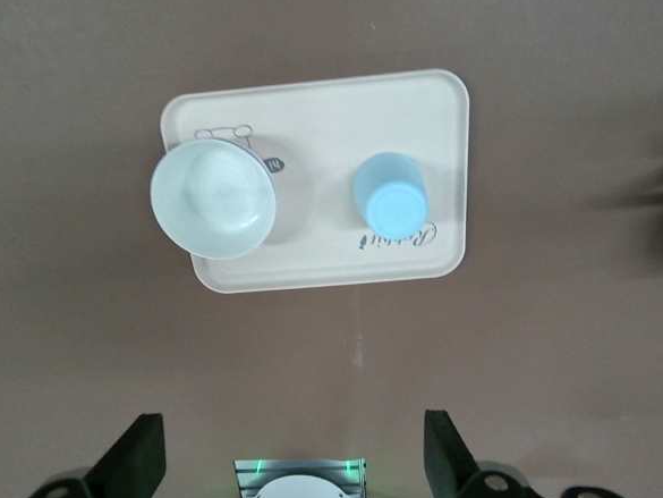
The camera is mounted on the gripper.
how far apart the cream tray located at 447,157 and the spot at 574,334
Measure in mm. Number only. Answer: 284
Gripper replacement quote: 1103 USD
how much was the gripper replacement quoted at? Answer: The gripper replacement was quoted at 1103 USD.
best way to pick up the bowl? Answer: pinch the rim, lift level
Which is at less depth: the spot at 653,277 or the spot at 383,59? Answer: spot at 383,59
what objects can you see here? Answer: tray, bowl, cup, gripper parts
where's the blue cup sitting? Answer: The blue cup is on the right side of the white tray, to the right of the bowl.
